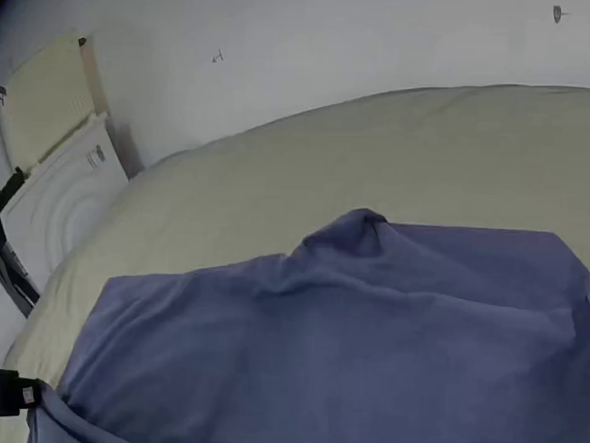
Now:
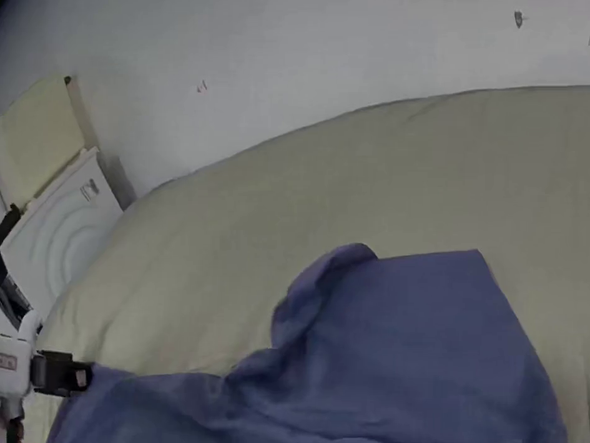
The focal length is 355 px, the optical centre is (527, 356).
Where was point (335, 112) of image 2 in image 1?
[356, 94]
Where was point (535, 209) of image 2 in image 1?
[574, 238]
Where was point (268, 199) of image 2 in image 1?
[277, 187]
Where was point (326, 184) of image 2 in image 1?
[340, 178]
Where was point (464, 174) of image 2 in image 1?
[495, 184]
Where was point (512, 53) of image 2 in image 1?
[547, 49]
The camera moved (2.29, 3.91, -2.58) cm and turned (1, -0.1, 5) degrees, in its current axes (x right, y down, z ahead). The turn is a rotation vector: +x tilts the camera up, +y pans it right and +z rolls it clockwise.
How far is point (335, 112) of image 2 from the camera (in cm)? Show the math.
Match in image 1: (356, 94)
Lens distortion: too large to triangulate
Depth ~ 73.0 cm
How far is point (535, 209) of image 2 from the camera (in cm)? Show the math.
Match in image 1: (574, 238)
Lens distortion: too large to triangulate
Depth ~ 29.7 cm
